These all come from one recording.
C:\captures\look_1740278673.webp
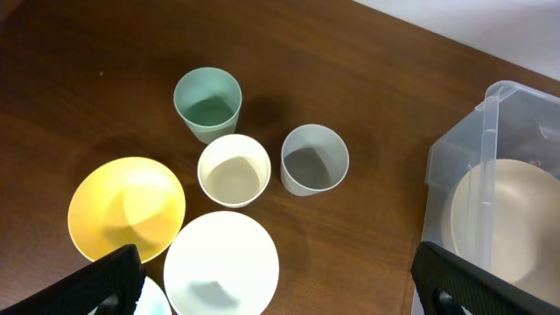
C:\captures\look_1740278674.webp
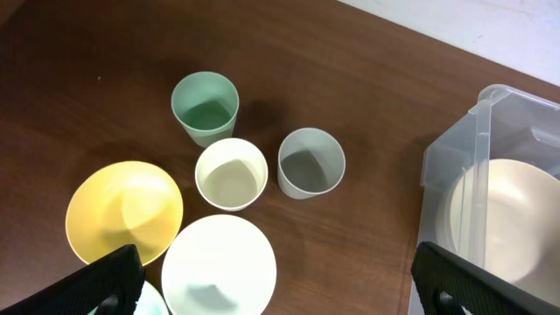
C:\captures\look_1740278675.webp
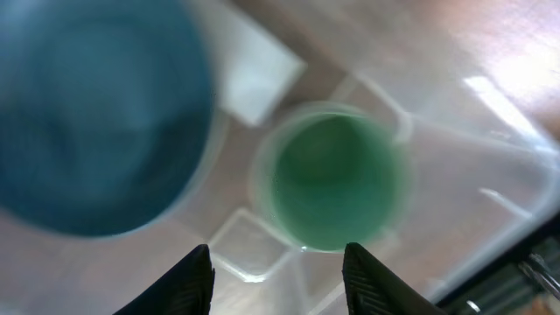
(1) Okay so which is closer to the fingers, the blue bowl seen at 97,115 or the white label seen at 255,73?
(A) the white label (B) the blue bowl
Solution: A
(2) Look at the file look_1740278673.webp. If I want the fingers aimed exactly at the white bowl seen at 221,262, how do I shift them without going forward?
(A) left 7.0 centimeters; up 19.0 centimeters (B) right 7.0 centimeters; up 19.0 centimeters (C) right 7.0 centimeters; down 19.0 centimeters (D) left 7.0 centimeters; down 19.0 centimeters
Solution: D
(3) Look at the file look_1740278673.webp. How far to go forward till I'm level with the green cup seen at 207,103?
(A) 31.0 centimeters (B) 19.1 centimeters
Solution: A
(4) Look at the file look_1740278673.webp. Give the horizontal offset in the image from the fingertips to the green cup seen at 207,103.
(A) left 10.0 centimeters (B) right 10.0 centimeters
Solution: A
